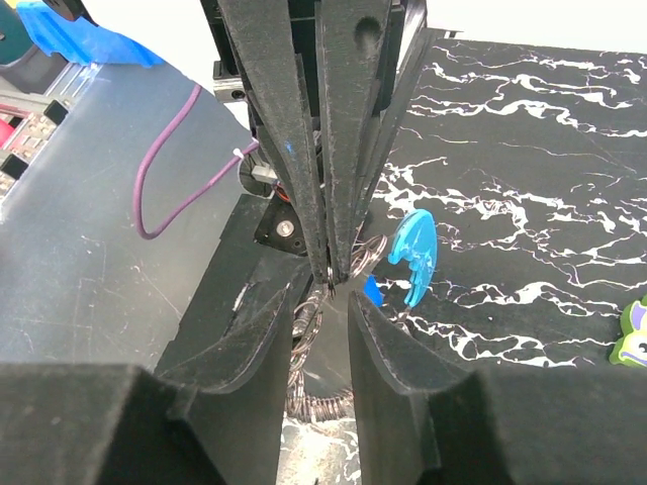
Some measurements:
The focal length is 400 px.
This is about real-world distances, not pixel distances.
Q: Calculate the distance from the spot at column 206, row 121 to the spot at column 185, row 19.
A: approx. 8.6 in
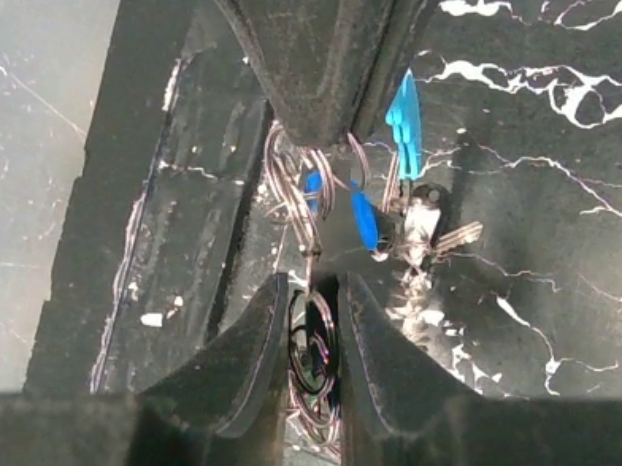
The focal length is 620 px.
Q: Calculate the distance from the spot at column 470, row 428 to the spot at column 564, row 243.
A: approx. 10.9 in
